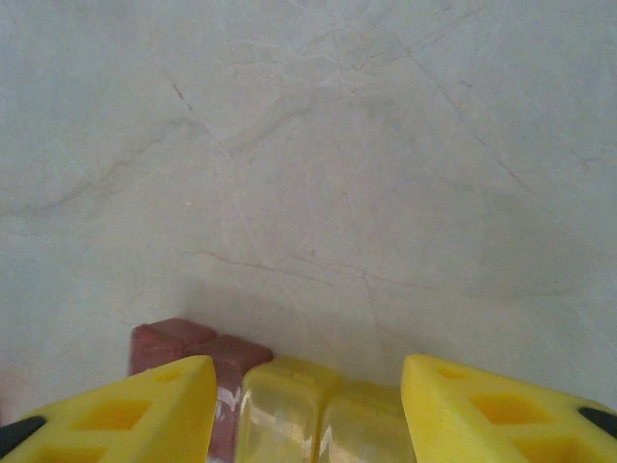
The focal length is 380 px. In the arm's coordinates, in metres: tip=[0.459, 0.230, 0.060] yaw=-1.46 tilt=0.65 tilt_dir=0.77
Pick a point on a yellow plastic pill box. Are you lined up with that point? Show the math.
Yellow plastic pill box: pixel (287, 391)
Where the gripper would land if lowered vertically: (363, 336)
Gap right in the image ≈ -0.017 m
Gap up in the image ≈ -0.014 m
Image right, in the arm's axes = (cos(yaw), sin(yaw)) = (cos(-1.46), sin(-1.46)) = (0.111, -0.994)
Image up, in the arm's axes = (-sin(yaw), cos(yaw)) = (0.994, 0.111)
Move = gap right · image right + gap up · image up = -0.017 · (0.111, -0.994) + (-0.014) · (0.994, 0.111) = (-0.016, 0.015) m
Goal = tip + move = (0.459, 0.230) + (-0.016, 0.015) = (0.443, 0.245) m
Distance to move = √((-0.016)² + 0.015²) = 0.022 m
Lined up (within 0.02 m)? 0.022 ≥ 0.02, so no
